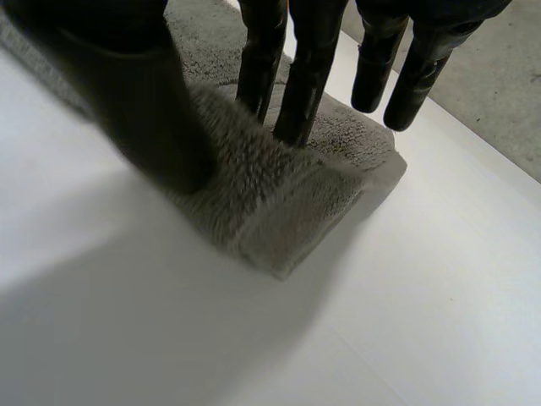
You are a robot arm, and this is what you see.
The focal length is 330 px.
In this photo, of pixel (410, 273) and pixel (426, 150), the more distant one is pixel (426, 150).
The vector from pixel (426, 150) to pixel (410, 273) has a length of 0.191m.
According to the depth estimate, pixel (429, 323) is 0.243m from the camera.
